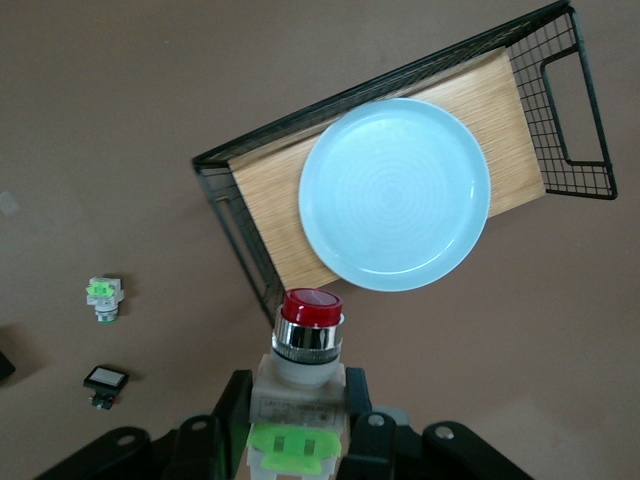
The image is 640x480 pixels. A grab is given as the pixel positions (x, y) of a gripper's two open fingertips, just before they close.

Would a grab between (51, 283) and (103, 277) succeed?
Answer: No

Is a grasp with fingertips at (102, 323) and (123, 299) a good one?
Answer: No

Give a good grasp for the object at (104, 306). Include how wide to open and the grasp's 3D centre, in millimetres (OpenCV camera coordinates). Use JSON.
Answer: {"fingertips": [[111, 324], [125, 274]], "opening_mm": 81, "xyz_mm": [-296, 81, 558]}

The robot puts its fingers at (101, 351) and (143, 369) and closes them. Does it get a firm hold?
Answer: No

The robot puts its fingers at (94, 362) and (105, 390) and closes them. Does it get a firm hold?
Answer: Yes

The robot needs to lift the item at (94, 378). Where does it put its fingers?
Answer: [[82, 377], [135, 377]]

